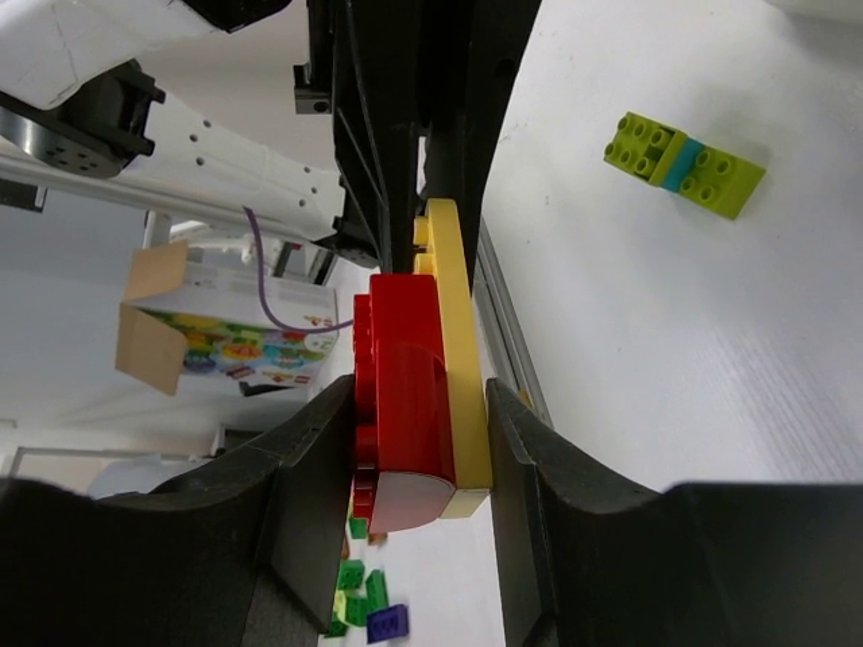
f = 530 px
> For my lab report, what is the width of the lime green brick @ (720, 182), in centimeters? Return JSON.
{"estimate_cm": 3.4}
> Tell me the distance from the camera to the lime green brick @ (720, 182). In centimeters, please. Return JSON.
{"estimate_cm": 29.4}
